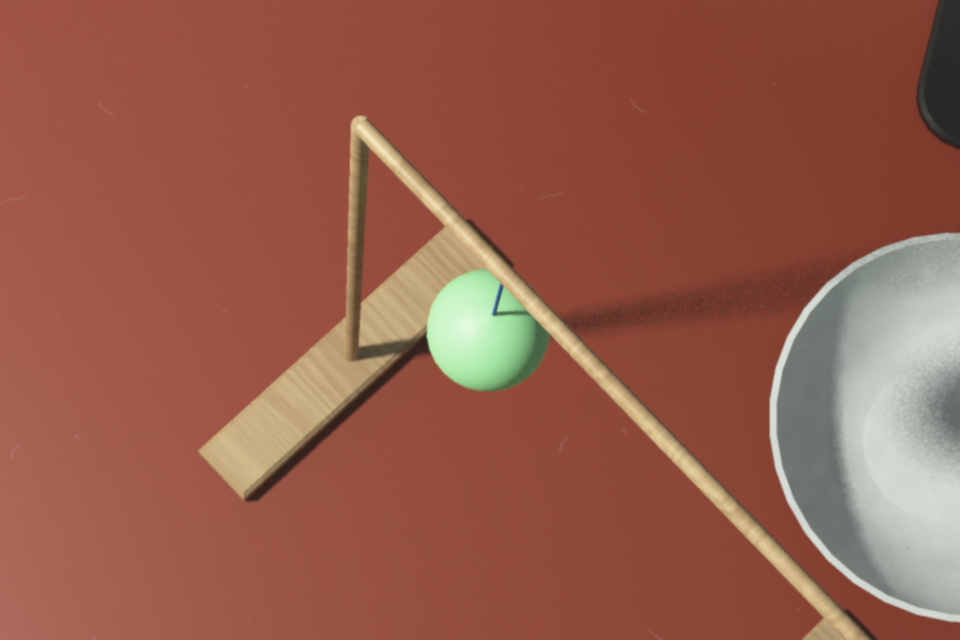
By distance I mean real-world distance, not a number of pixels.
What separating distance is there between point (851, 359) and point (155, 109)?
13.46 inches

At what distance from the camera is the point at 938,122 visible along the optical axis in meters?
1.268

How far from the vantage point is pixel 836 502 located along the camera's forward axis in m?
1.221

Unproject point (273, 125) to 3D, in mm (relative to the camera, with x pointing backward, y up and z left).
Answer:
(-1261, 91, 96)

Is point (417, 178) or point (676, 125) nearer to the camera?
point (417, 178)

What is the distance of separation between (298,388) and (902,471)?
0.912ft

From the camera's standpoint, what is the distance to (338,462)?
1.228m

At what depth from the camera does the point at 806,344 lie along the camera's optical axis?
47.77 inches

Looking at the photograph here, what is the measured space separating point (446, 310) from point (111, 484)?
338mm

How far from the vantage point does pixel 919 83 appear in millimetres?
1274

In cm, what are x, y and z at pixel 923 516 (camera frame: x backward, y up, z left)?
(-123.3, -9.0, -20.2)

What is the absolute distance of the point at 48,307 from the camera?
1236 millimetres

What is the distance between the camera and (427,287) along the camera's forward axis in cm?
123.5

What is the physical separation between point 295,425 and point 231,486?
0.130 feet

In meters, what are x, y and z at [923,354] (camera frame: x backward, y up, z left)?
(-1.249, -0.016, -0.205)

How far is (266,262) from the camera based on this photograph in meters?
1.246

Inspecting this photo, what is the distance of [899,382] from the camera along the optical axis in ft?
4.088

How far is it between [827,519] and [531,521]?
133 millimetres

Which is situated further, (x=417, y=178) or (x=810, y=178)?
(x=810, y=178)

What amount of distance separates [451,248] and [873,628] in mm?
258
